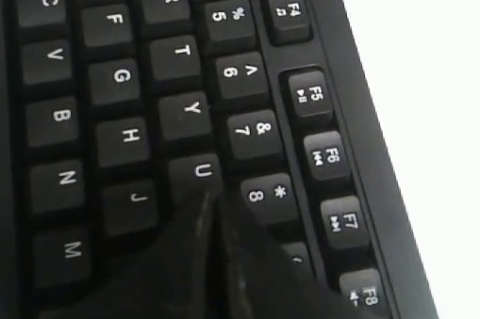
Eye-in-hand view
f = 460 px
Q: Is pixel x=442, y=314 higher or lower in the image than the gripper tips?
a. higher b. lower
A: b
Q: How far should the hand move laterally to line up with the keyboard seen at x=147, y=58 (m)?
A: 0.020 meters to the left
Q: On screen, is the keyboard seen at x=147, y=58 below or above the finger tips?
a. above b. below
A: a
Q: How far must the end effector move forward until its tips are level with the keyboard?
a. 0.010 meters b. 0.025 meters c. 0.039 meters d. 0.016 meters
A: c
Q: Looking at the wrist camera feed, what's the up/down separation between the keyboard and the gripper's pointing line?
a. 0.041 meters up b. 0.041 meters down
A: a
